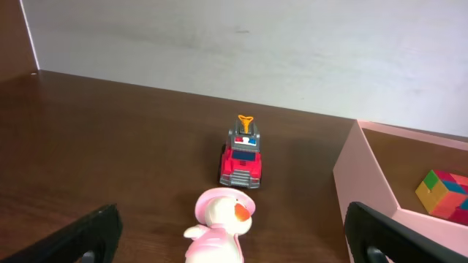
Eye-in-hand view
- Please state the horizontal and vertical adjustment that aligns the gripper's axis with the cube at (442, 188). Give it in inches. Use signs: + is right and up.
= [11.6, -5.7]
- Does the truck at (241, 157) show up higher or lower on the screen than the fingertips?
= higher
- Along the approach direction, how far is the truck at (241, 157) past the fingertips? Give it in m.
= 0.203
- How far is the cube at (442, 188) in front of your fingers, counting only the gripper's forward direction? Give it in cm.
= 19.3
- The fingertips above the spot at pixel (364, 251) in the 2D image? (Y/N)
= Y
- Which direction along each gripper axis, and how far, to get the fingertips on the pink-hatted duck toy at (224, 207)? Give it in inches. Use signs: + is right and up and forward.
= [-0.4, -4.0, 4.3]
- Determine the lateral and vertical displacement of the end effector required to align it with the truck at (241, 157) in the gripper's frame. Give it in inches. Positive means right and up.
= [0.4, -4.0]
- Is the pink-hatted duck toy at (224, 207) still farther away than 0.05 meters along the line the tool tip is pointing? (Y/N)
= Y
